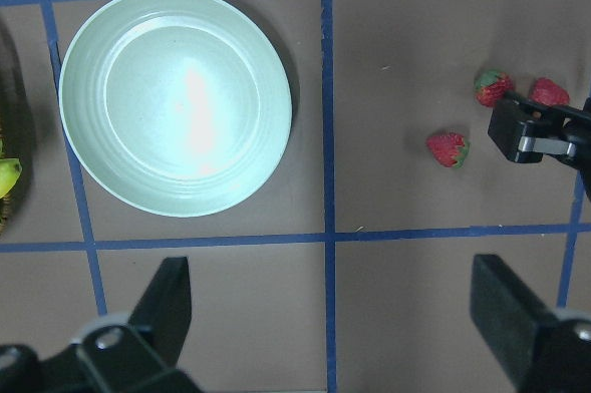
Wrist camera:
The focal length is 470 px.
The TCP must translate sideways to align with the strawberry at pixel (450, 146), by 117 millimeters to the right.
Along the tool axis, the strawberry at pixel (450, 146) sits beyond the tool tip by 256 millimeters.
